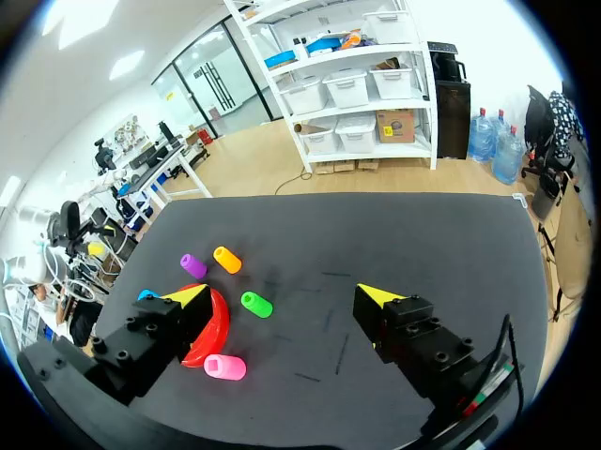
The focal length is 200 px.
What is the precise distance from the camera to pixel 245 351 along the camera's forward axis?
251 mm

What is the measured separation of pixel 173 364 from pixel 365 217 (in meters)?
0.470

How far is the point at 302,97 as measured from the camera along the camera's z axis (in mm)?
1213

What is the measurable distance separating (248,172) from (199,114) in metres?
2.540

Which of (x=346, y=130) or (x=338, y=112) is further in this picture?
(x=346, y=130)

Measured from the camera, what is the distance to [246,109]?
331.0cm

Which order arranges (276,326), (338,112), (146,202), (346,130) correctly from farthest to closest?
(146,202) → (346,130) → (338,112) → (276,326)

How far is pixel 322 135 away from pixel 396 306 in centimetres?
153.0

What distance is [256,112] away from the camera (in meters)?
3.320

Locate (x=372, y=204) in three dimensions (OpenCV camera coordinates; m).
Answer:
(0.156, -0.027, 0.350)

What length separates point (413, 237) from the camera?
10.74 inches

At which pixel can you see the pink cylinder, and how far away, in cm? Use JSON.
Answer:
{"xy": [226, 368], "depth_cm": 19.7}

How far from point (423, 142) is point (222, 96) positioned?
137.17 inches

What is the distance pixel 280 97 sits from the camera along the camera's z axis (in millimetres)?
1281

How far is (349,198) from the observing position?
38.4 cm

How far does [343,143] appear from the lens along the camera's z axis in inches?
60.34

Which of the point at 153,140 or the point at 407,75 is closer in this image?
the point at 407,75

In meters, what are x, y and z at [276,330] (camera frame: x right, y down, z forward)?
(-0.019, 0.166, 0.262)
